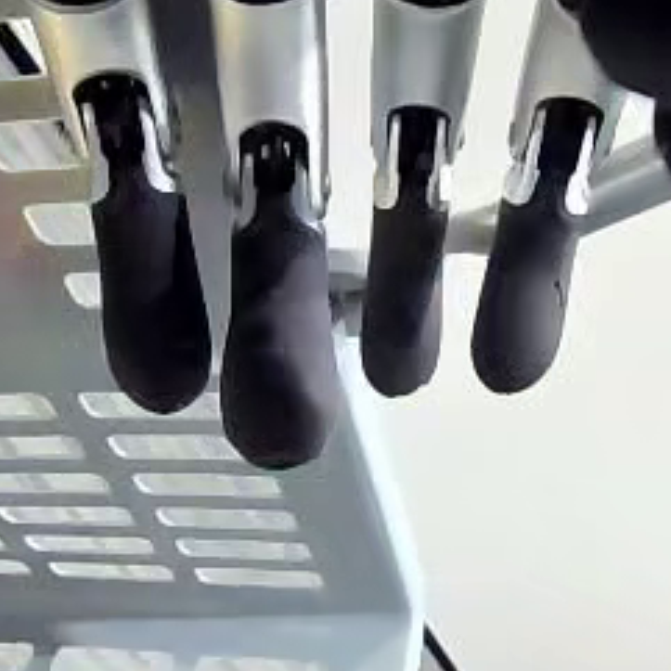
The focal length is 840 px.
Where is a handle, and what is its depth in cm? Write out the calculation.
Position in the image: (154, 313)
Edges: (113, 77), (169, 412)
Size in pixels = sqrt((169 - 113)^2 + (412 - 77)^2) = 340 px
True size: about 5.4 cm
Depth = focal length * true size / size in pixels = 840 * 5.4 / 340 = 13.3 cm
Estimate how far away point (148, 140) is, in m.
0.13
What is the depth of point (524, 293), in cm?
13.5
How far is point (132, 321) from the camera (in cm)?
13.6
